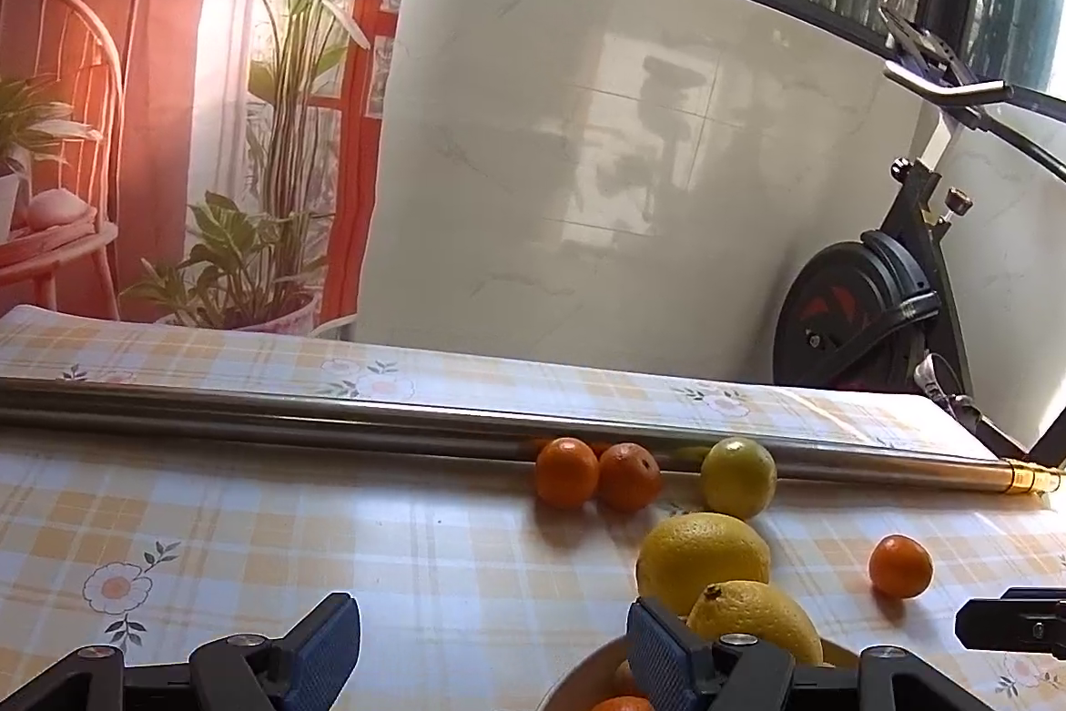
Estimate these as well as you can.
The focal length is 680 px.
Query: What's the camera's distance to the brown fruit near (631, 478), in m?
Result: 0.364 m
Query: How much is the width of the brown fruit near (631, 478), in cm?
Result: 3.6 cm
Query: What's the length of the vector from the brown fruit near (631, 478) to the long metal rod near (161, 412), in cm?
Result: 26.0 cm
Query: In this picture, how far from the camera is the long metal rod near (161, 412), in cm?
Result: 34.3 cm
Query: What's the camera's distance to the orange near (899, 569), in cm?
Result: 33.1 cm
